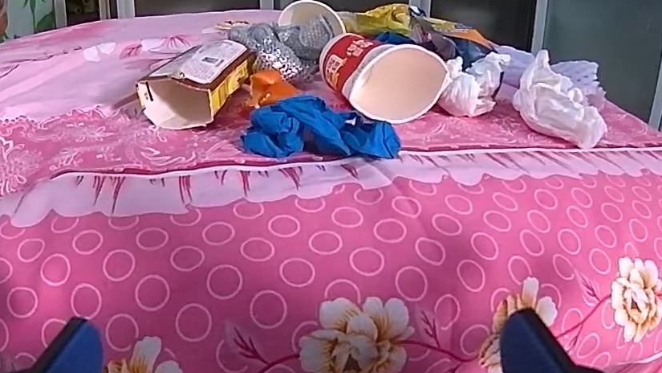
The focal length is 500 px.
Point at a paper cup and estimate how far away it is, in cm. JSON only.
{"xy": [387, 82], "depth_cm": 35.7}
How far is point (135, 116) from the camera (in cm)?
36.4
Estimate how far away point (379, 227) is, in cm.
22.4
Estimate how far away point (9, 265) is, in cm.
19.1
